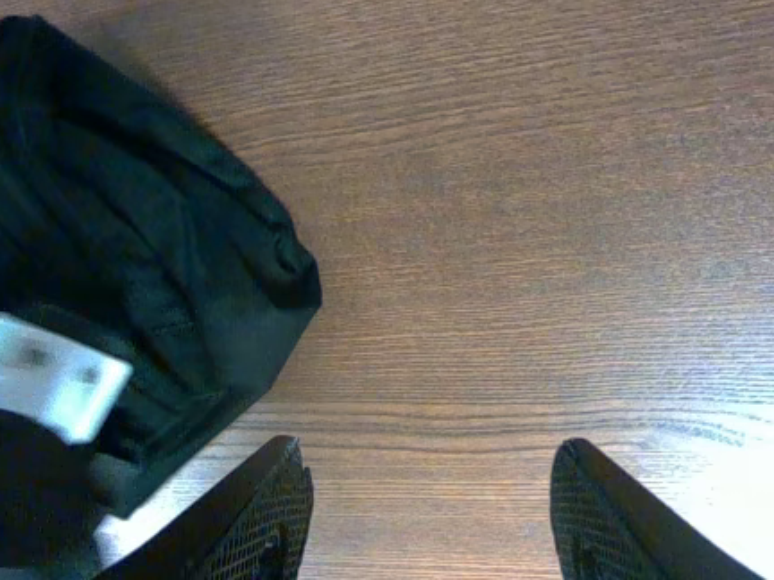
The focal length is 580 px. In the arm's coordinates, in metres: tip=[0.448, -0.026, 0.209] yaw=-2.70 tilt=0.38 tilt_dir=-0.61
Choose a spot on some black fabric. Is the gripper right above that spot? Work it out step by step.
Black fabric: pixel (58, 197)
Where the gripper would land: (510, 283)
Gap right in the picture ≈ -0.222 m
Gap up in the picture ≈ 0.043 m
Picture right, in the arm's axes = (cos(yaw), sin(yaw)) = (cos(-2.70), sin(-2.70)) = (-0.904, -0.427)
Picture up, in the arm's axes = (-sin(yaw), cos(yaw)) = (0.427, -0.904)
Move = gap right × picture right + gap up × picture up = -0.222 × (-0.904, -0.427) + 0.043 × (0.427, -0.904) = (0.219, 0.056) m
New position = tip + move = (0.448, -0.026) + (0.219, 0.056) = (0.667, 0.030) m
Distance to move = √(0.219² + 0.056²) = 0.226 m
Lined up (within 0.02 m)? 0.226 ≥ 0.02, so no
